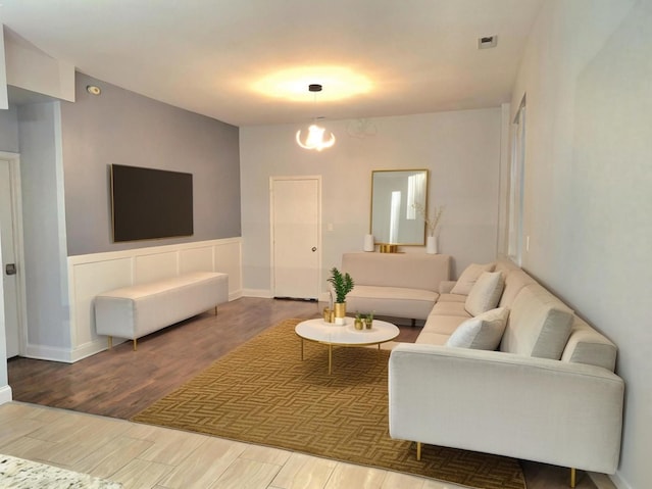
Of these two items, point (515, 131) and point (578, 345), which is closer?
point (578, 345)

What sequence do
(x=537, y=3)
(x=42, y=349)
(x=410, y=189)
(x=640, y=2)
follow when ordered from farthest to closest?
(x=410, y=189)
(x=42, y=349)
(x=537, y=3)
(x=640, y=2)

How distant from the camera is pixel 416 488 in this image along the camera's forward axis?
2087 millimetres

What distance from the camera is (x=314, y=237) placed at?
21.7 ft

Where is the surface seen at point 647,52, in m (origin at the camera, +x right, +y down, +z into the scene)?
(1.19, -0.71, 1.59)

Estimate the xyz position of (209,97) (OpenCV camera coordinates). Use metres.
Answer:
(-1.35, -1.70, 4.97)

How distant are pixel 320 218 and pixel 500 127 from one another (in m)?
2.79

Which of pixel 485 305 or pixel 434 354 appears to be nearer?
pixel 434 354

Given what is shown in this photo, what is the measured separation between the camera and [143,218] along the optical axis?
481cm

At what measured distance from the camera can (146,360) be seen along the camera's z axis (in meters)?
3.96

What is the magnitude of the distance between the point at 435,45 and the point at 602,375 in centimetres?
271

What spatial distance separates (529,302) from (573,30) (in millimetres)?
1513

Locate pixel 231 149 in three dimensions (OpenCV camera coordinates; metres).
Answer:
(-1.46, -1.46, 6.61)

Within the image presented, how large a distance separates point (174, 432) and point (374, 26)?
3.04m

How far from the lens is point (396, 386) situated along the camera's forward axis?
219 centimetres

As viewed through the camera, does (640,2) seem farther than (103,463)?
No

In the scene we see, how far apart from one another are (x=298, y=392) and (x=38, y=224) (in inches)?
114

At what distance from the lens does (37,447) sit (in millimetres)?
2477

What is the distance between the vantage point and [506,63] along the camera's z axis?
12.8 feet

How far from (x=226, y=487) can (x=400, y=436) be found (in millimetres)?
905

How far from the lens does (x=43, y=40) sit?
331 cm

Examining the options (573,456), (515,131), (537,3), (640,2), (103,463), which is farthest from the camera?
(515,131)

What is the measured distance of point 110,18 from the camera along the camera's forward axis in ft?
9.66
